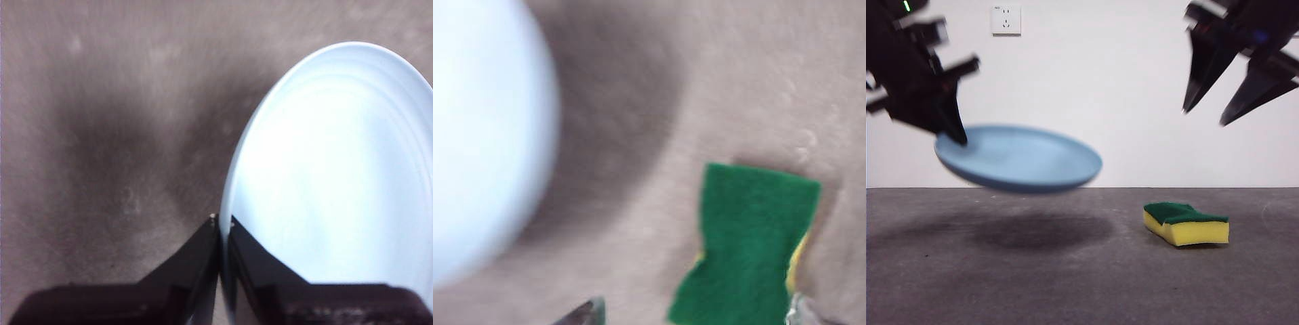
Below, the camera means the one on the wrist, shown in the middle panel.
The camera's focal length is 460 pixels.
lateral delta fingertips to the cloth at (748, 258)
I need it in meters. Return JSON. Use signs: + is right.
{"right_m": 0.026}

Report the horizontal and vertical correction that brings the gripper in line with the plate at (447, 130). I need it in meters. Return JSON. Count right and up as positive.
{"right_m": -0.180, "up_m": 0.012}

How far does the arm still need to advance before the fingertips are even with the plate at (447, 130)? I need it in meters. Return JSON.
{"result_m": 0.217}

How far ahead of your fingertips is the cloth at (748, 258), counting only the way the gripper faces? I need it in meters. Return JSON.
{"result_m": 0.107}

